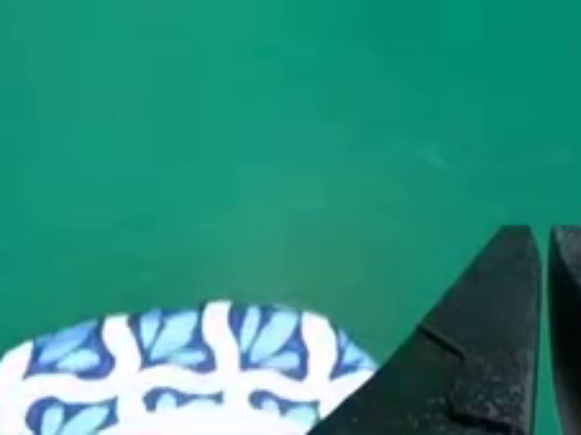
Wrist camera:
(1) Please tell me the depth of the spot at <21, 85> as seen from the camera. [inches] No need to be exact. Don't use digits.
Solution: Thirteen inches.
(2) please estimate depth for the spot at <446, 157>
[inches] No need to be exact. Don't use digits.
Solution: Twelve inches.
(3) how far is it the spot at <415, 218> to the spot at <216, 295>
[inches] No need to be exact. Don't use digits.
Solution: Three inches.
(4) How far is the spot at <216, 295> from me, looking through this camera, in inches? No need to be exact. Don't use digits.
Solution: Eleven inches.
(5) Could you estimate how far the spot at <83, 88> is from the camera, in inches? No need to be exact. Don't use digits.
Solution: Thirteen inches.
